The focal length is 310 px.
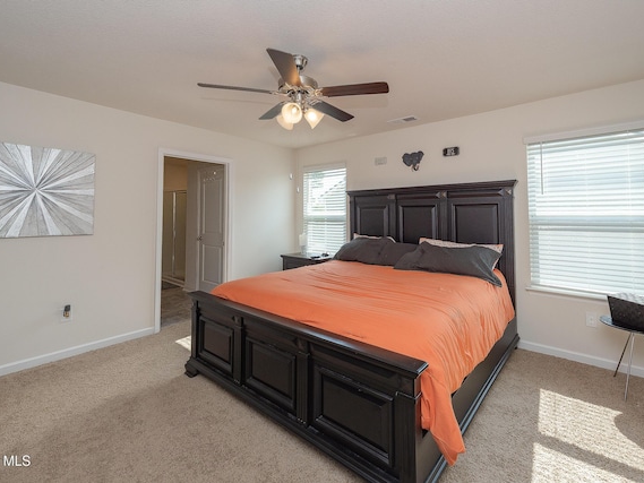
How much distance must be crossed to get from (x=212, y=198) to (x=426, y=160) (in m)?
3.45

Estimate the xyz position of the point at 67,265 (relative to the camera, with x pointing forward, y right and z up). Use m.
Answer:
(3.20, -2.56, -0.24)

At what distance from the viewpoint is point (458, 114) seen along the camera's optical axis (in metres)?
3.53

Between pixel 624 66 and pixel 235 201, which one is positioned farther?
pixel 235 201

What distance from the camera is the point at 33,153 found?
294 centimetres

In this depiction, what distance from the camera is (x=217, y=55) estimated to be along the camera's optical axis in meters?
2.34

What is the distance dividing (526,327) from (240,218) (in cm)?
392

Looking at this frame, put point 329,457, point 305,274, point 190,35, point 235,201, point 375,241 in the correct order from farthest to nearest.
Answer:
point 235,201, point 375,241, point 305,274, point 190,35, point 329,457

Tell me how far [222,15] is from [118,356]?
3.16 m

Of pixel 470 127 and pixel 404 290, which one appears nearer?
pixel 404 290

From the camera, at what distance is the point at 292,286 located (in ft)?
8.22

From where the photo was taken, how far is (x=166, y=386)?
8.36 feet

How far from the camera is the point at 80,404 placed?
233 centimetres

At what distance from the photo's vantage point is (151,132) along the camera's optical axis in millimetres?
3738

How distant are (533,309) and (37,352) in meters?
4.92

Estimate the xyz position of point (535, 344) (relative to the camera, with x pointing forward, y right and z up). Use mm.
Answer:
(3125, 2231, -1072)

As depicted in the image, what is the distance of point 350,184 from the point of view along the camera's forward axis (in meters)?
4.66

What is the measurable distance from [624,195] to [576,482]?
2.46 meters

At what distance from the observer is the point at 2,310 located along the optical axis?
112 inches

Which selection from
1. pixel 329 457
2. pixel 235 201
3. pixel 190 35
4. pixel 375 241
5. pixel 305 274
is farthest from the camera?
pixel 235 201

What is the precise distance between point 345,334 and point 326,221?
337 cm

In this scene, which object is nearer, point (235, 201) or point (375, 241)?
point (375, 241)

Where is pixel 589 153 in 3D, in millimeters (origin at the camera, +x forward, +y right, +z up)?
(2844, 2550, 841)
